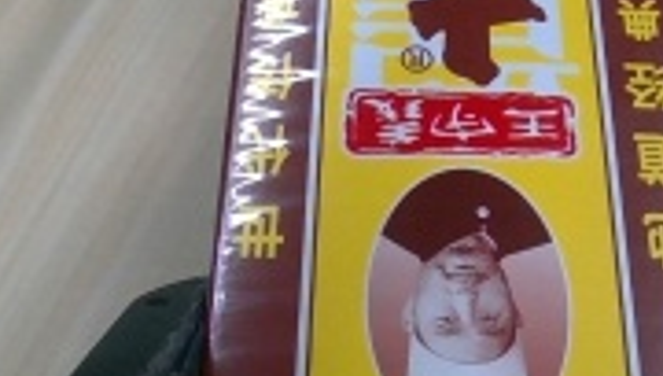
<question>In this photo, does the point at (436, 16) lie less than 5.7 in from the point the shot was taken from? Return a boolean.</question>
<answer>True</answer>
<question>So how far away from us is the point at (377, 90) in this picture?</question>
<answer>92 mm</answer>
